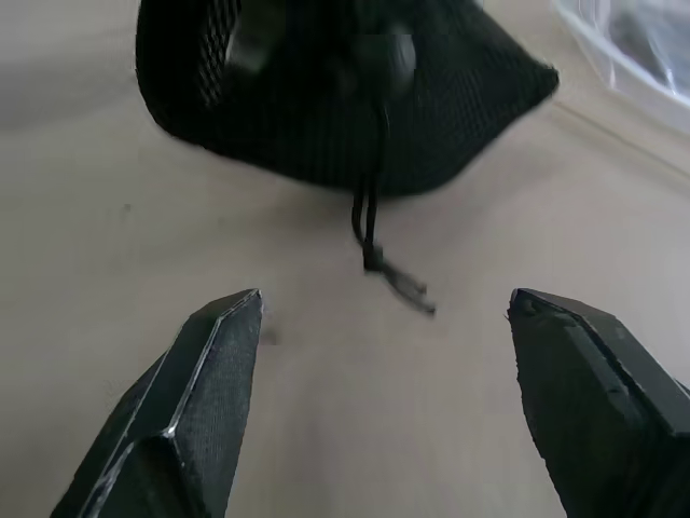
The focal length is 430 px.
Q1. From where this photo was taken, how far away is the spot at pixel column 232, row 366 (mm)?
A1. 81 mm or so.

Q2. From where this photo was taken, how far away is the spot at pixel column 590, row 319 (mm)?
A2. 74 mm or so.

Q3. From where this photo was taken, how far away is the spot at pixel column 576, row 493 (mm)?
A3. 68 mm or so.

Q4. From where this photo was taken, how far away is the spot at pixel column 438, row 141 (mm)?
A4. 154 mm or so.

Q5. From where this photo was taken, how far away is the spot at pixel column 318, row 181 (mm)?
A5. 135 mm or so.

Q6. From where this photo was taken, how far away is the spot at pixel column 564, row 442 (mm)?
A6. 71 mm or so.

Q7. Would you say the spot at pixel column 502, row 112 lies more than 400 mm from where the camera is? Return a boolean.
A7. False

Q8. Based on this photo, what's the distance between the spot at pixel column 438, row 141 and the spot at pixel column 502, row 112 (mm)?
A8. Around 33 mm, point to point.

